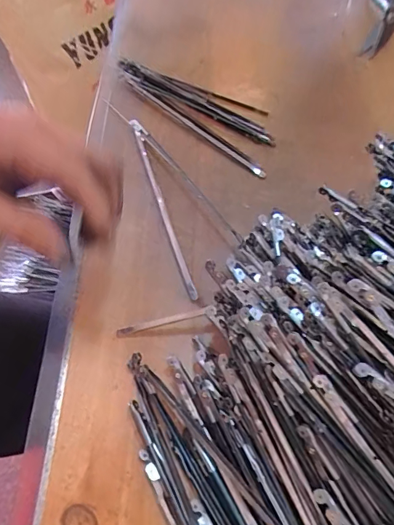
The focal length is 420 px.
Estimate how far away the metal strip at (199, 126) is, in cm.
39.9
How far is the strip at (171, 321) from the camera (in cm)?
27.9
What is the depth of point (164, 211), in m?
0.34
